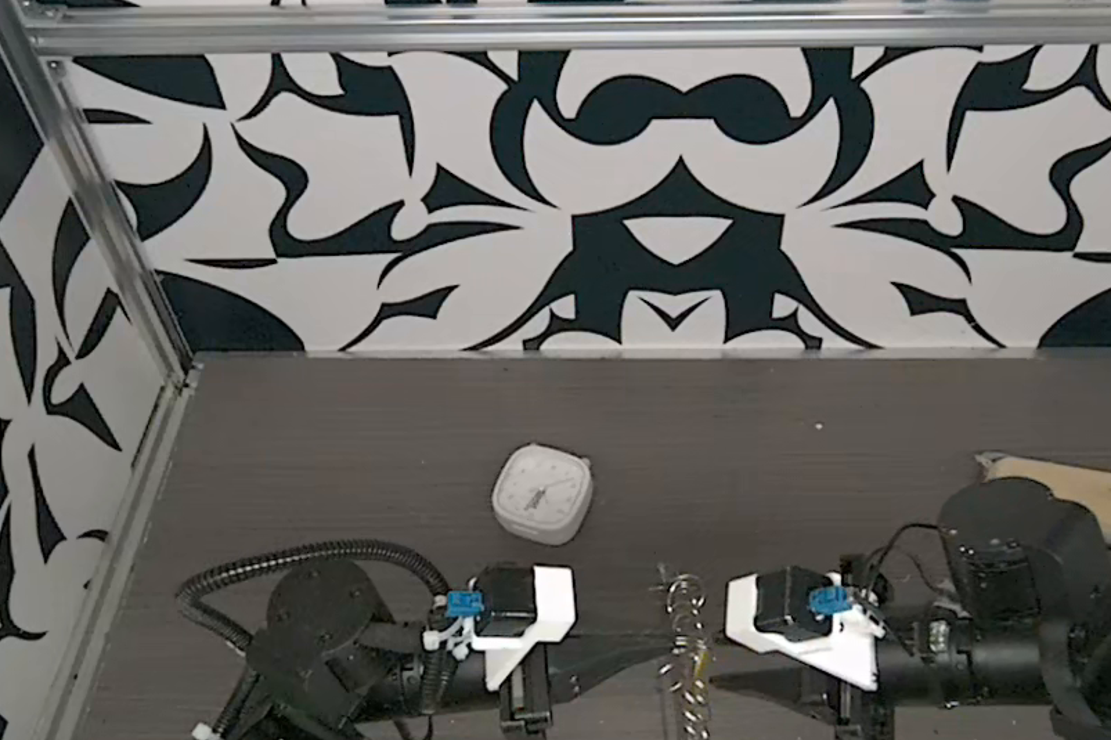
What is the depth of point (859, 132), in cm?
105.5
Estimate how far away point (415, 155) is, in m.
1.07
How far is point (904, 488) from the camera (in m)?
0.53
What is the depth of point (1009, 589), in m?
0.49
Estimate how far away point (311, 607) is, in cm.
54.2
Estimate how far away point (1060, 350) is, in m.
1.26
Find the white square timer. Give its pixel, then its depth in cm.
(541, 493), 106.4 cm
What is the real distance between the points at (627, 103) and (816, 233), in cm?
26.2
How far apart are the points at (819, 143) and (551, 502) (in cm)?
45.6
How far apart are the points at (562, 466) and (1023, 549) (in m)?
0.64
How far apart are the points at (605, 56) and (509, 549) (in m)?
0.49
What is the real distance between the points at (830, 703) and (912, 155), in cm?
72.2
